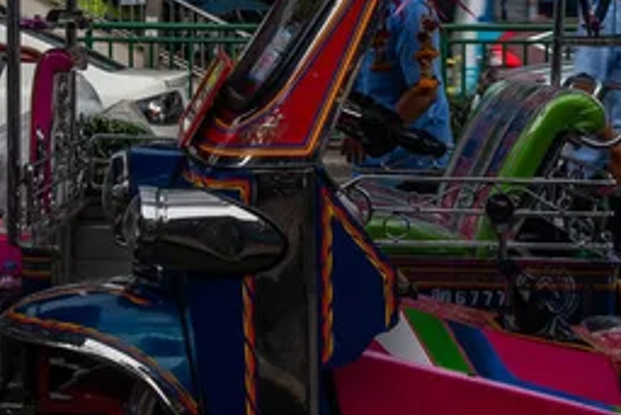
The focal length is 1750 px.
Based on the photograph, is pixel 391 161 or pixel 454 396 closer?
pixel 454 396

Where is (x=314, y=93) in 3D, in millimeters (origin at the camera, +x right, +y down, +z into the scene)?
(9, -283, 4361)

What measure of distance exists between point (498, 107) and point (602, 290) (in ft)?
3.62

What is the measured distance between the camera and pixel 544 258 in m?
6.66

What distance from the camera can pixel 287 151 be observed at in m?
4.31

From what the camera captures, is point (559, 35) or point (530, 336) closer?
point (530, 336)

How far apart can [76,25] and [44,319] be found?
10.3 ft

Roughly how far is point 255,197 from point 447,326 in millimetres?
965

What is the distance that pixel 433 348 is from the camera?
4.81 m

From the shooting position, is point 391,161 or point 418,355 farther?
point 391,161

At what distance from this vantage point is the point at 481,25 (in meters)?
14.4

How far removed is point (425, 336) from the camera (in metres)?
4.87

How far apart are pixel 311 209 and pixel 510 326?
1981 mm

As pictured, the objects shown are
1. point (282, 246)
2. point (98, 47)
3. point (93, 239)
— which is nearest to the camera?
point (282, 246)

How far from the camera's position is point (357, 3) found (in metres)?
4.38

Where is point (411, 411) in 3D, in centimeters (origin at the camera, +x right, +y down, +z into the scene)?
(27, 55, 466)

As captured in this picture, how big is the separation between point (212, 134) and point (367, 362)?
0.74 meters

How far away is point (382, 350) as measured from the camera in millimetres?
4696

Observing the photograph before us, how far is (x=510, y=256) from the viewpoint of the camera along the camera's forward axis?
665cm

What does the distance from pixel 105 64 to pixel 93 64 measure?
10.3 inches

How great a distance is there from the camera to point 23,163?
719 centimetres

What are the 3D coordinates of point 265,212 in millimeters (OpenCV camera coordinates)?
(-110, 12, 4276)

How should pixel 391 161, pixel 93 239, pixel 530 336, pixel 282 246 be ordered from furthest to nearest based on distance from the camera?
pixel 391 161 → pixel 93 239 → pixel 530 336 → pixel 282 246
